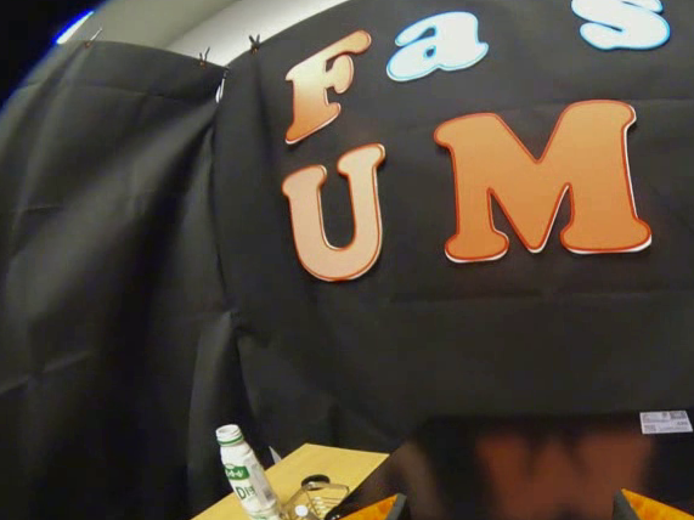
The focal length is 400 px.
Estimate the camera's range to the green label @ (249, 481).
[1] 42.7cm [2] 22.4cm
1
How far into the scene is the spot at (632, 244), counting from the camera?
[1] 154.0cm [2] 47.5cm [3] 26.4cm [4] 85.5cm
2
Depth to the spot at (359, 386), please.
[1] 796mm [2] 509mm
1
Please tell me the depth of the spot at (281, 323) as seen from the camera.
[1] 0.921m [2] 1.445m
1
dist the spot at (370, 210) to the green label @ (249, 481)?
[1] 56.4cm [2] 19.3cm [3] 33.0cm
1
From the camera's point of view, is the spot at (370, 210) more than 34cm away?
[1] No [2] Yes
2
